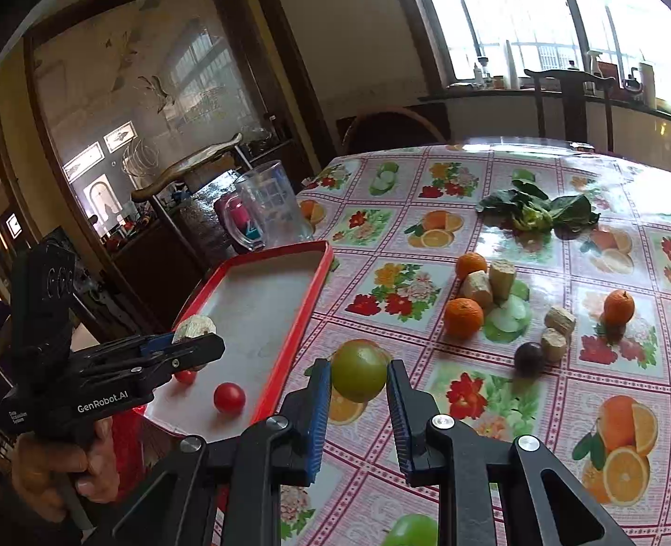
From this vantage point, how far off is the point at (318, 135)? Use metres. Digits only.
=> 1.811
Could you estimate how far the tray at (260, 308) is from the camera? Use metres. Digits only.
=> 0.384
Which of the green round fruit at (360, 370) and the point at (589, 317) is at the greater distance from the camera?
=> point at (589, 317)
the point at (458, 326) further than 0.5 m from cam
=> No.
